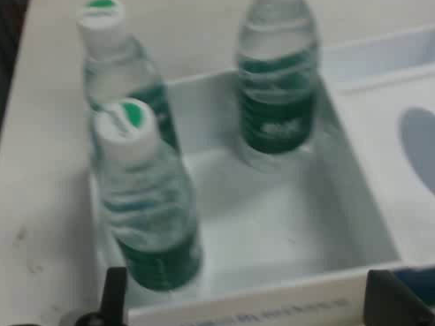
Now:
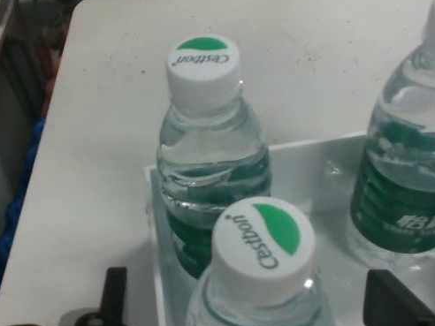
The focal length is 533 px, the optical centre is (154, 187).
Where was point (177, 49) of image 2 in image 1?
[85, 11]
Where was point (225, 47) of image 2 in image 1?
[115, 5]
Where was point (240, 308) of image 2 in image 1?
[117, 172]
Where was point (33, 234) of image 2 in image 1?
[8, 163]
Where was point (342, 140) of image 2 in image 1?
[231, 74]
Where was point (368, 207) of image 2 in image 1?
[247, 122]
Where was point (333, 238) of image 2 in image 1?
[236, 151]
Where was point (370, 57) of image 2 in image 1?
hidden
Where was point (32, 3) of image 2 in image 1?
out of view
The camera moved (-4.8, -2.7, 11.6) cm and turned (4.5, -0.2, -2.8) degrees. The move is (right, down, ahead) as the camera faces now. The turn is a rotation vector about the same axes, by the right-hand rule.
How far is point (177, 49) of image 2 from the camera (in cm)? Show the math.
Same point in image 1: (85, 11)
Lens distortion: small
Corrected for the turn = (85, 11) rotated by (-4.5, 0.2, 2.8) degrees = (96, 53)
Disparity in x = 96 − 177 = -81 px
Pixels from centre = 96 − 154 = -58 px
Depth = (focal length × move right − pixels from centre × move ahead) ÷ disparity = (533 × (-4.8) − (-58) × 11.6) ÷ (-81) = (-2558.4 − (-672.8)) ÷ (-81) = -1885.6 ÷ (-81) = 23.3 cm
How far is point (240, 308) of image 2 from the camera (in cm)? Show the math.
Same point in image 1: (117, 172)
Lens distortion: small
Corrected for the turn = (117, 172) rotated by (-4.5, 0.2, 2.8) degrees = (119, 212)
Disparity in x = 119 − 240 = -121 px
Pixels from centre = 119 − 154 = -35 px
Depth = (focal length × move right − pixels from centre × move ahead) ÷ disparity = (533 × (-4.8) − (-35) × 11.6) ÷ (-121) = (-2558.4 − (-406)) ÷ (-121) = -2152.4 ÷ (-121) = 17.8 cm
